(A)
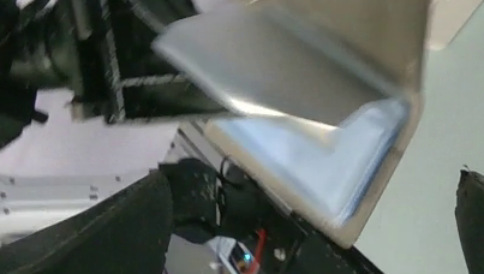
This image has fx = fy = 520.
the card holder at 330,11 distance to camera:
15.8 cm
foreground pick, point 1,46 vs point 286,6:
point 286,6
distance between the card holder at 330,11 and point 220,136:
13.3 cm
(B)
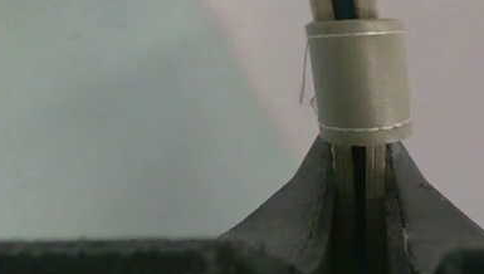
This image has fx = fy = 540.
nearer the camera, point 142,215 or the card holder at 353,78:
the card holder at 353,78
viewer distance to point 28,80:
50.9 cm
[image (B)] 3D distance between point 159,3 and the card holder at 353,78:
62.9 cm
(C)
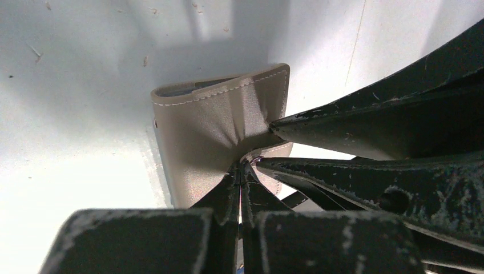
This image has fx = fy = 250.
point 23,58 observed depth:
8.4 cm
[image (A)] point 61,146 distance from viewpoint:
88.9 cm
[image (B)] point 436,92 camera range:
70.4 cm
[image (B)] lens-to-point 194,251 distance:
3.7 cm
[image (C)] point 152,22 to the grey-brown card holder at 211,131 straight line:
5.5 cm
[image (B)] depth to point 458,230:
8.0 cm
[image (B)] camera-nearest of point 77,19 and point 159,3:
point 77,19
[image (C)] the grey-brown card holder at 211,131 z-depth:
12.6 cm
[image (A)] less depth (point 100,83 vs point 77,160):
point 100,83
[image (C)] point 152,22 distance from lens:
9.8 cm
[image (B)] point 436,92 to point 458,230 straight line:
67.0 cm
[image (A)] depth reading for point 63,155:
89.7 cm
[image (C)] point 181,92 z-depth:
11.5 cm
